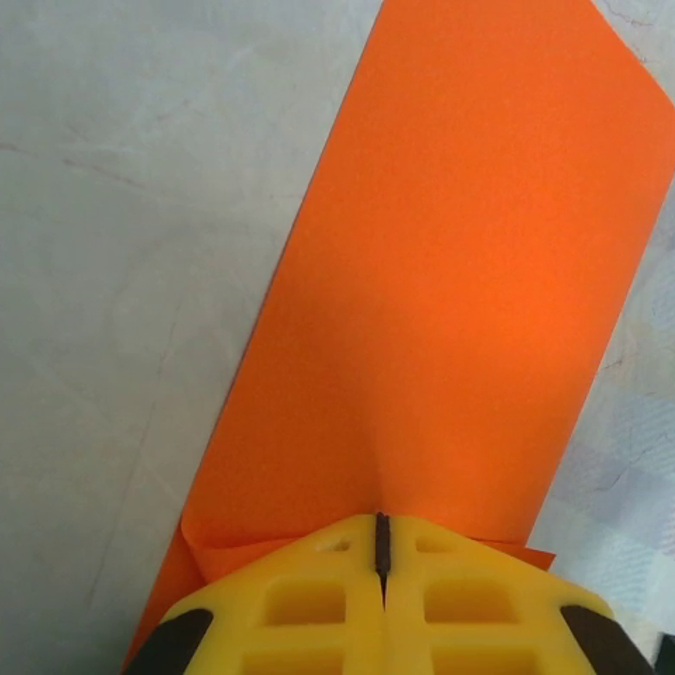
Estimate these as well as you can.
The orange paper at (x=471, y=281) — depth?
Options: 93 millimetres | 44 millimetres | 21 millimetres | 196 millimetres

93 millimetres

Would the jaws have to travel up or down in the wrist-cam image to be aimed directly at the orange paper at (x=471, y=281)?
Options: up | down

up

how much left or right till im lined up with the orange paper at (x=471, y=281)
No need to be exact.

15 millimetres to the right

